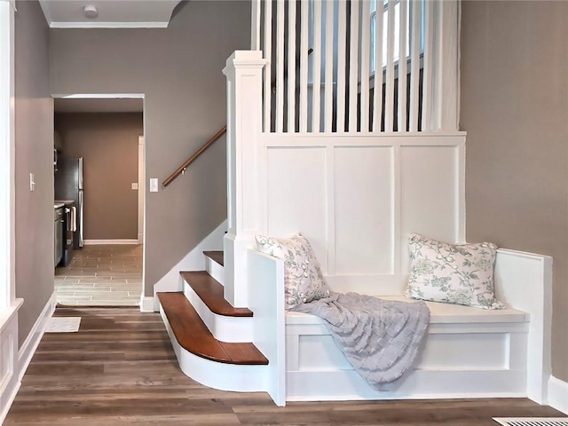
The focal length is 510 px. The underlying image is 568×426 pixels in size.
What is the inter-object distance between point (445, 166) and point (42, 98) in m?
2.90

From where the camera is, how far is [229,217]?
313 cm

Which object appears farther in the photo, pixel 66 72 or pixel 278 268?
pixel 66 72

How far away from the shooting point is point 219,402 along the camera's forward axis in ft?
7.96

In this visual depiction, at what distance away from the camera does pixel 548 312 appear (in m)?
2.44

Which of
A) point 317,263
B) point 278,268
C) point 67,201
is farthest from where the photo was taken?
point 67,201

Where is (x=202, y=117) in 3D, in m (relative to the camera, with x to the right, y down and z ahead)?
(-0.69, -0.81, 4.31)

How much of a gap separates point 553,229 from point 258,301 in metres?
1.49

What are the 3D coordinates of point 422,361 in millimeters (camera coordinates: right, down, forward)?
(686, 739, 2514)

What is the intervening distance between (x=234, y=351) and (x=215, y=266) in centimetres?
127

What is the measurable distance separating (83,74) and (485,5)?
3087 mm

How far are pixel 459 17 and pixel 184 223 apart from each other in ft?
8.58

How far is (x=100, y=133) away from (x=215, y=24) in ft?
17.8

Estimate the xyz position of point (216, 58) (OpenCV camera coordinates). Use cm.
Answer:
(-57, -133, 433)

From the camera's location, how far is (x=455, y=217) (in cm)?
306

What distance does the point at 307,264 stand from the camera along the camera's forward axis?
270 centimetres

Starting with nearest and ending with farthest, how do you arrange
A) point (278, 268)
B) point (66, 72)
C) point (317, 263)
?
point (278, 268) → point (317, 263) → point (66, 72)

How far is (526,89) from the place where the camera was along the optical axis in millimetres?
2539

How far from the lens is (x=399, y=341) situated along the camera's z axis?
2426mm

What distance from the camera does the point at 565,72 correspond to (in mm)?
2311

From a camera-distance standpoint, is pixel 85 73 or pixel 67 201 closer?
pixel 85 73

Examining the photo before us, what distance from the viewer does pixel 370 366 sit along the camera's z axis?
2.40 m

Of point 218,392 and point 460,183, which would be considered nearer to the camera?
point 218,392
